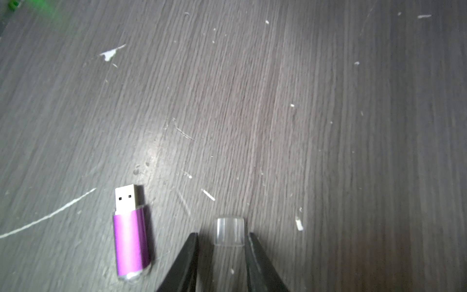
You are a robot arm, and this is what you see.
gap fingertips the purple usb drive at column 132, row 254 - 5.3 cm
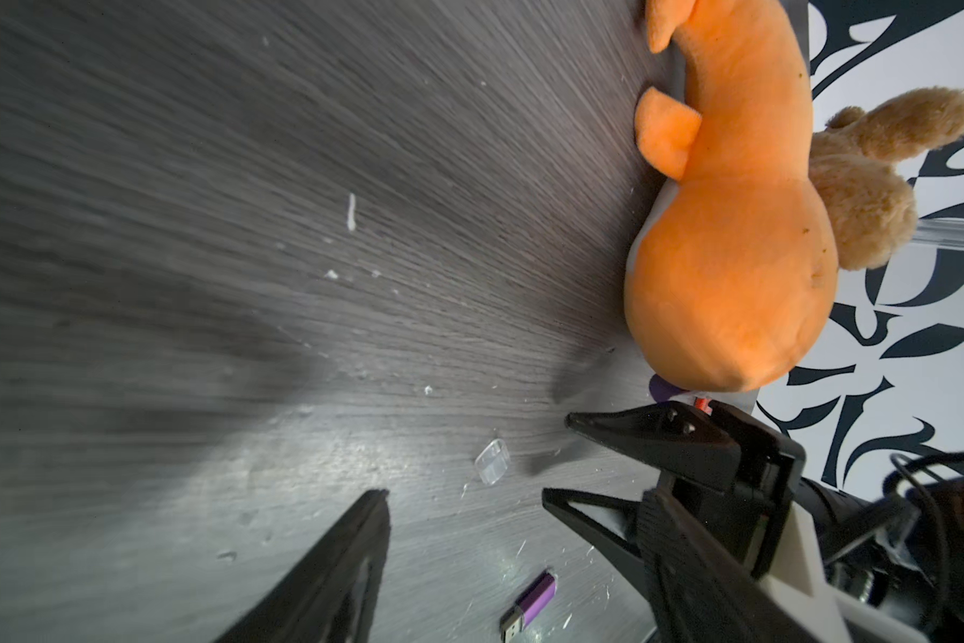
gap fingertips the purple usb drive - 18.6 cm
